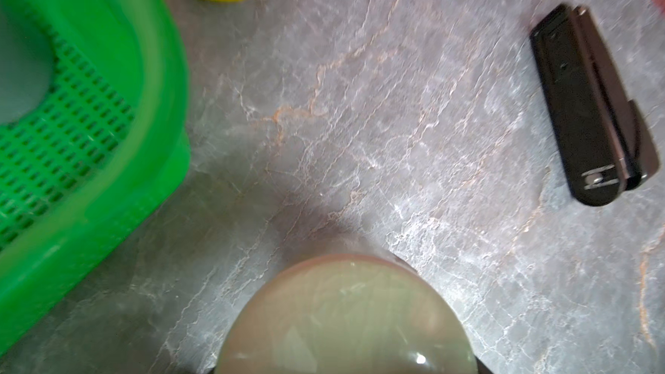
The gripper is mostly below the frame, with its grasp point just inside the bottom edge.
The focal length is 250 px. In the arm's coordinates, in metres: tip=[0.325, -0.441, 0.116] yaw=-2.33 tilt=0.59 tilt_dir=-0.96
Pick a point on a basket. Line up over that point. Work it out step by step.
Basket: pixel (87, 164)
Spot straight below the gripper: (347, 368)
Offset right in the image ≈ -0.169 m
Offset up in the image ≈ 0.098 m
Image right, in the arm's axes = (cos(yaw), sin(yaw)) = (cos(-2.33), sin(-2.33)) = (-0.688, -0.725)
Image up, in the arm's axes = (-sin(yaw), cos(yaw)) = (0.725, -0.688)
Move = offset right · image right + offset up · image up = -0.169 · (-0.688, -0.725) + 0.098 · (0.725, -0.688) = (0.187, 0.055) m
New position = tip + move = (0.325, -0.441) + (0.187, 0.055) = (0.512, -0.386) m
Length of the move = √(0.187² + 0.055²) = 0.195 m
Lined up before moving (within 0.02 m)? 0.195 ≥ 0.02, so no
